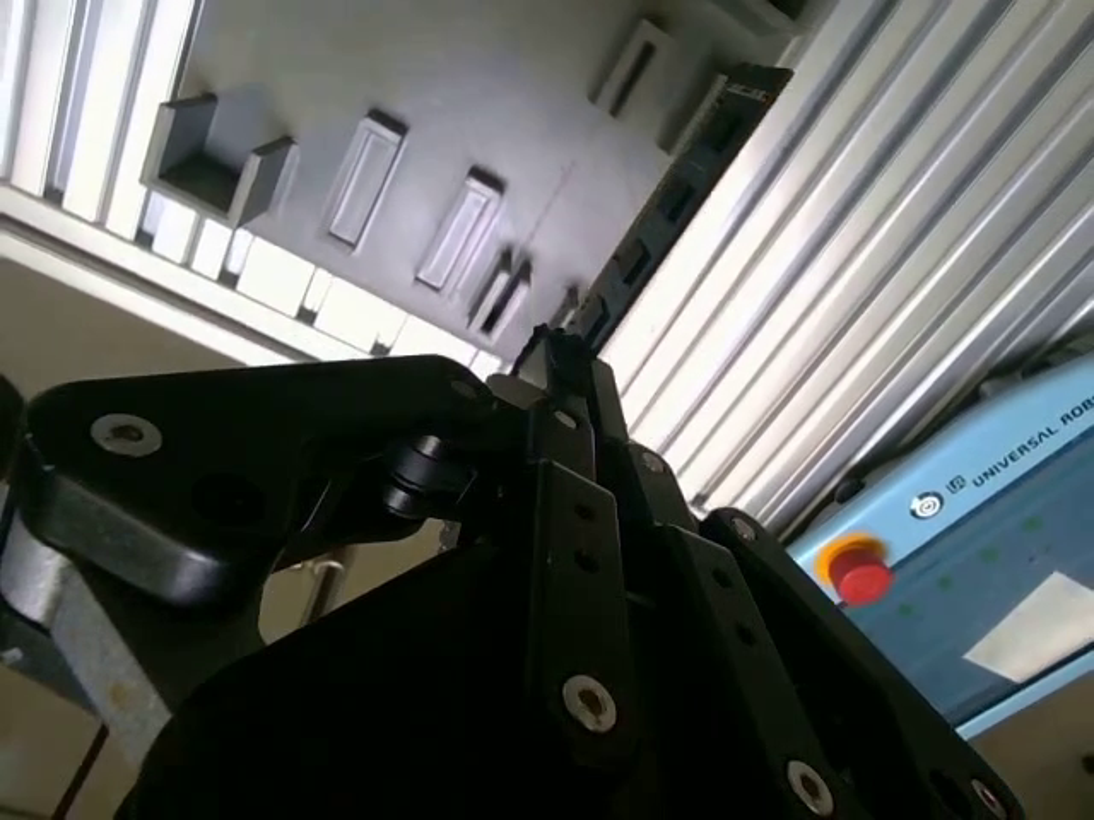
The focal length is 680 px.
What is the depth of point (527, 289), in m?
0.31
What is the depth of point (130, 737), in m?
0.06
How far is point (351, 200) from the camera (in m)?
0.29
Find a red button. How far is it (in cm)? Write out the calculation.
Position in the image: (860, 576)
Edges: (845, 553), (876, 600)
Size in pixels = √((876 - 845)² + (600 - 553)²) = 56 px
Actual size ≈ 3.0 cm
Depth = focal length × actual size / size in pixels = 680 × 3.0 / 56 = 36.4 cm
